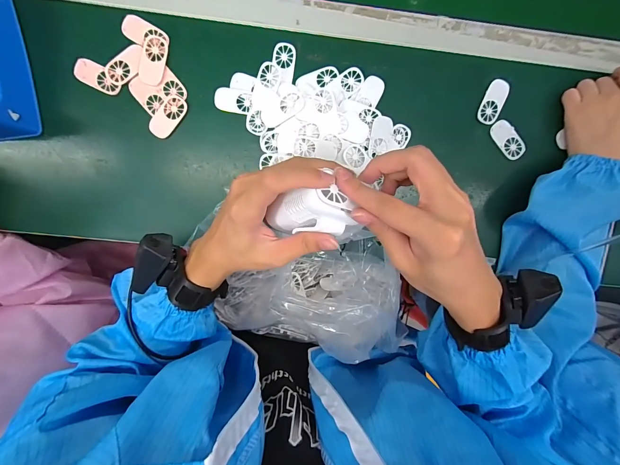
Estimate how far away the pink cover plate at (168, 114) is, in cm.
40.1
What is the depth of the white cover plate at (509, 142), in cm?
43.0
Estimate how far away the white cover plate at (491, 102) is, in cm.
41.8
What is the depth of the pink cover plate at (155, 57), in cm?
38.9
